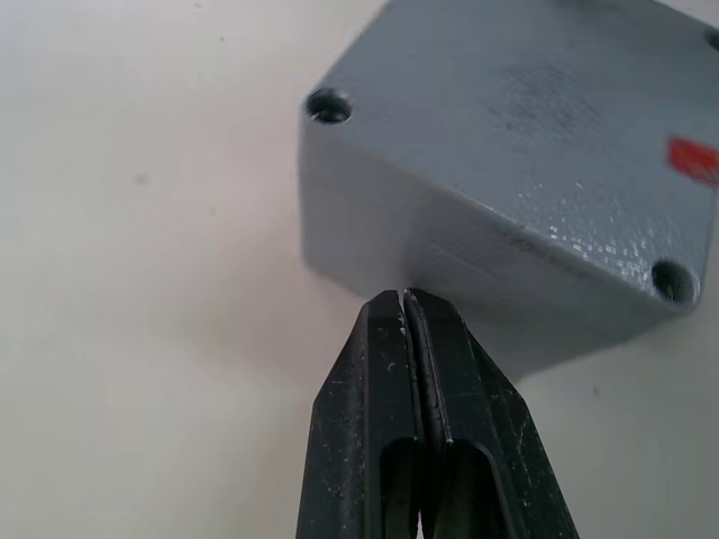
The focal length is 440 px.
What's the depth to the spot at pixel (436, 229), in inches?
3.1
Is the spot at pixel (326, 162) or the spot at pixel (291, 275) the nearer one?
spot at pixel (326, 162)
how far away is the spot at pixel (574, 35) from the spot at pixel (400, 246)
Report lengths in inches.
2.3
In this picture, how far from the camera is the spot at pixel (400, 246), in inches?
3.4
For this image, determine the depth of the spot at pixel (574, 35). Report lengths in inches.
3.6
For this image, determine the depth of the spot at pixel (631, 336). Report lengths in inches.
3.0
